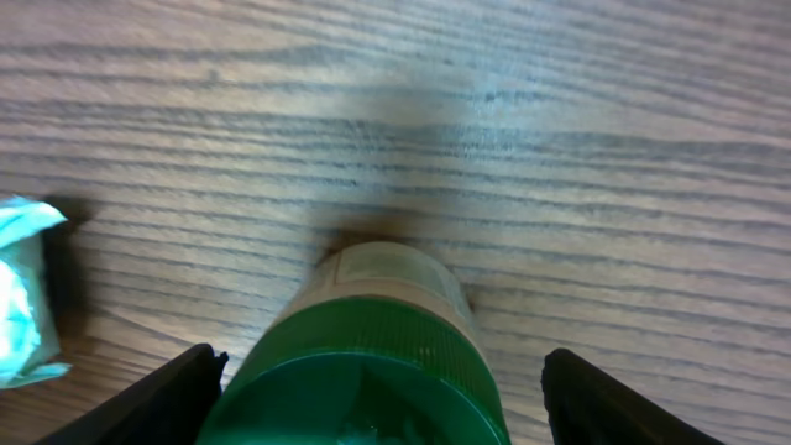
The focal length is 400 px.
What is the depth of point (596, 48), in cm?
14.0
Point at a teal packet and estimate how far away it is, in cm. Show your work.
Position in the image: (29, 335)
Edge pixels: (34, 202), (34, 381)
Size in the image = 381 - 202 = 179 px
Physical size ≈ 6.3 cm
Distance from the camera = focal length × physical size / size in the image = 400 × 6.3 / 179 = 14.1 cm
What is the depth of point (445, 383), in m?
0.075
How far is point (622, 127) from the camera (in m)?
0.144
